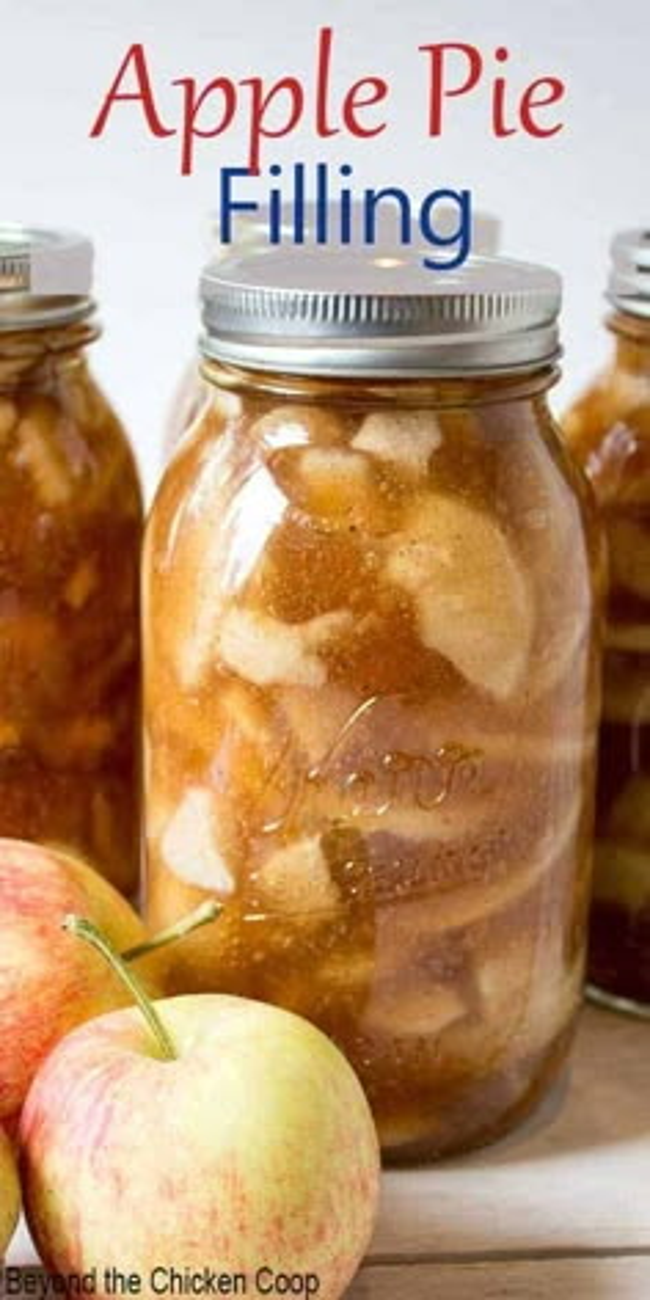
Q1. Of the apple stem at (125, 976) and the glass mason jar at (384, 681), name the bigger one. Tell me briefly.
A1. The glass mason jar is physically larger.

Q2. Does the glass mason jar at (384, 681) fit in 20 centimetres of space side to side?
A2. yes

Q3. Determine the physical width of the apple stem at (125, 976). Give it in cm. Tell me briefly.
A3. Somewhere near 0.3 centimetres.

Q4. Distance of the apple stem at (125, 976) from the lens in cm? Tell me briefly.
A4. Maybe 56.2 centimetres.

